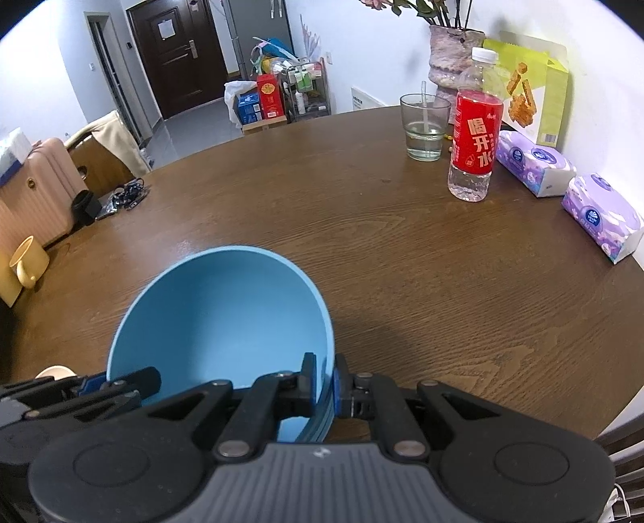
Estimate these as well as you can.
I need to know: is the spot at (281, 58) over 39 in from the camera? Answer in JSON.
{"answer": true}
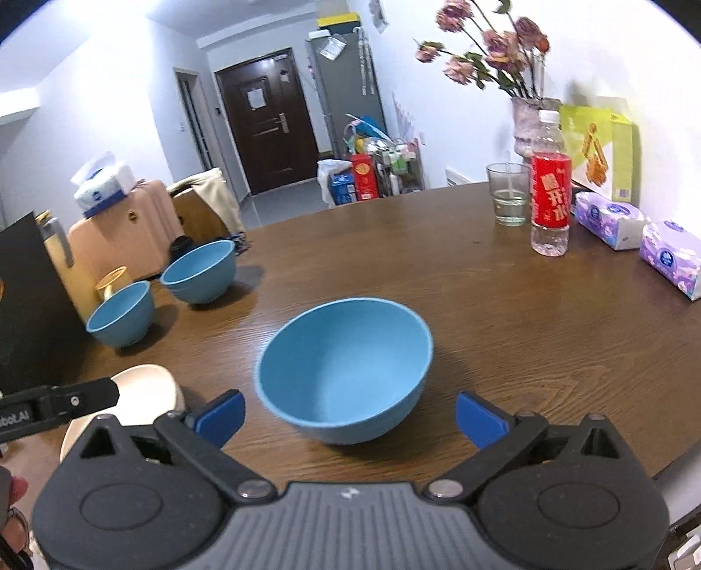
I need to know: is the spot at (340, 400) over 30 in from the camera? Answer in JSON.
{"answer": false}
